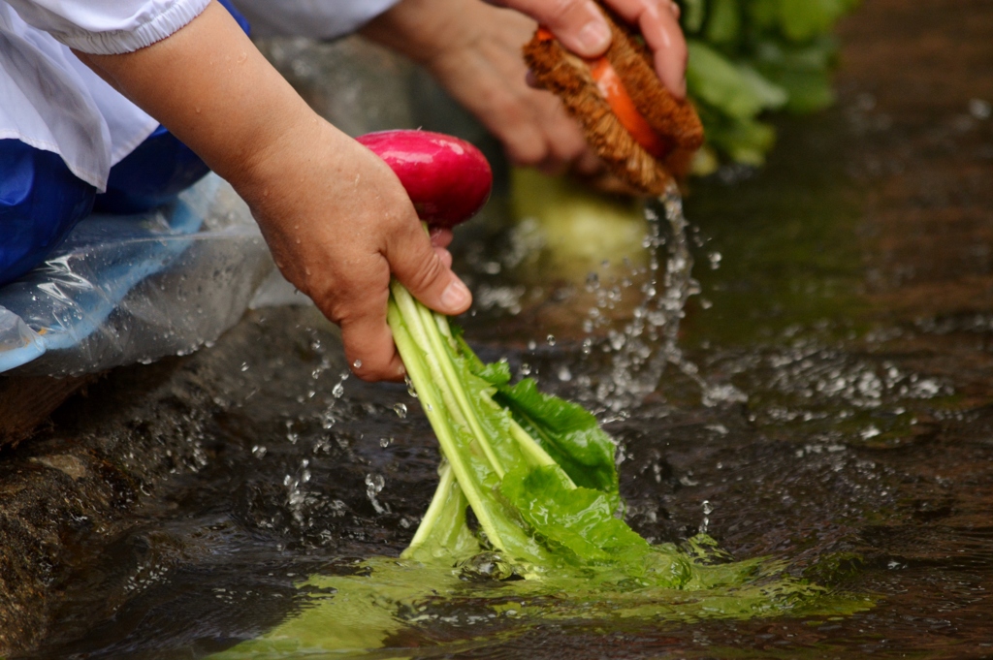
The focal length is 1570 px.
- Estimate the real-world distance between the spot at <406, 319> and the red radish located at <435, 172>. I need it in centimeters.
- 6.6 centimeters
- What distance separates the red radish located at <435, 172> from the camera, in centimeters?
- 69.1 centimeters
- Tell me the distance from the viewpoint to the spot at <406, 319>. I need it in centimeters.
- 69.0 centimeters
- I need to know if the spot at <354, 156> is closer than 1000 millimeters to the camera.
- yes
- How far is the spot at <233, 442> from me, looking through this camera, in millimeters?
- 769 millimeters
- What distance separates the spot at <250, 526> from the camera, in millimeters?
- 689 millimeters
